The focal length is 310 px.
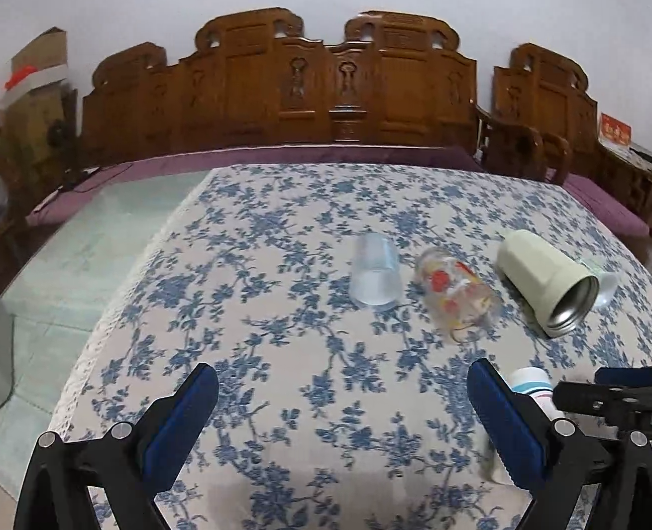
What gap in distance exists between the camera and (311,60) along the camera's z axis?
115.9 cm

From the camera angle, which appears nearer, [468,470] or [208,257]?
[468,470]

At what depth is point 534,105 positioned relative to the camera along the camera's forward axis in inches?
44.72

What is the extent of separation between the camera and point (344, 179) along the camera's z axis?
64.7 cm

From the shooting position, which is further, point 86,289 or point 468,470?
point 86,289

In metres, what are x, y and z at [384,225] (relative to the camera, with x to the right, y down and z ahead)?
(0.094, -0.064, 0.493)

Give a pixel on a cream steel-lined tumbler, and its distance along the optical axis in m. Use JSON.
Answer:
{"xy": [548, 282], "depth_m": 0.276}

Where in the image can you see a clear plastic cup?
[375,271]

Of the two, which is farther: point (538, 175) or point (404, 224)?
point (538, 175)

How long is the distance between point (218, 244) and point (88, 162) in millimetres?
1615

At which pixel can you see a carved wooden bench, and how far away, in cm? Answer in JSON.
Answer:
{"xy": [284, 86], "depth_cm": 121.3}

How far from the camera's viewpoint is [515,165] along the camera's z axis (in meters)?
0.867

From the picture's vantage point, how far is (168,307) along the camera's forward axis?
34.7cm

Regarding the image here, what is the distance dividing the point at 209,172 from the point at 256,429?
668mm

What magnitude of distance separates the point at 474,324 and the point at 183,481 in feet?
1.100

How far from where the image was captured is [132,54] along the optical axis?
110.4cm

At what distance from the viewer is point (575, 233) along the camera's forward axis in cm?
49.3

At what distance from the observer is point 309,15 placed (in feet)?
3.501

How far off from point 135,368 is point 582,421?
47.3cm

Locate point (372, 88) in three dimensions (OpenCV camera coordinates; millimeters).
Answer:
(195, -787, 1200)
